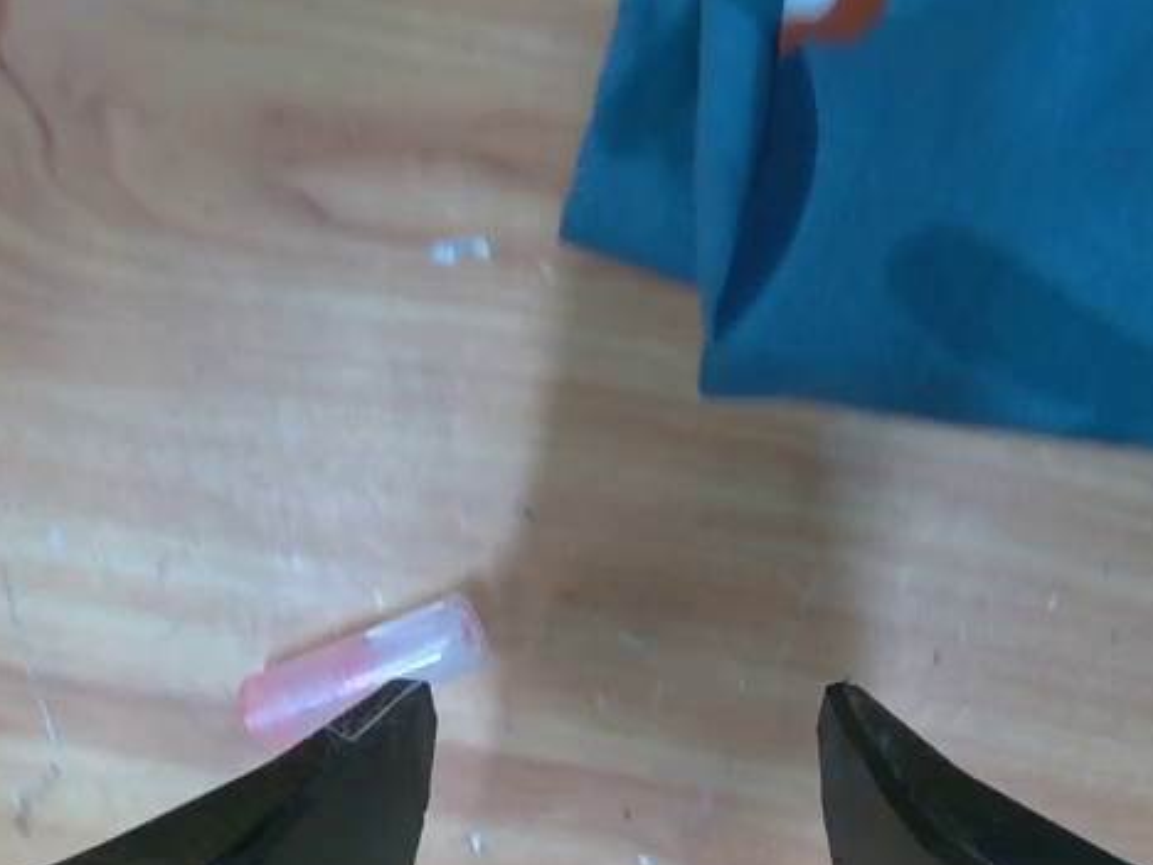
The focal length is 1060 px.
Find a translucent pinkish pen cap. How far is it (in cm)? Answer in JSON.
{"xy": [427, 644], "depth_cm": 17.4}
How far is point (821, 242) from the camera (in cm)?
11.2
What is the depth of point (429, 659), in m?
0.175
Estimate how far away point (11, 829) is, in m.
0.183
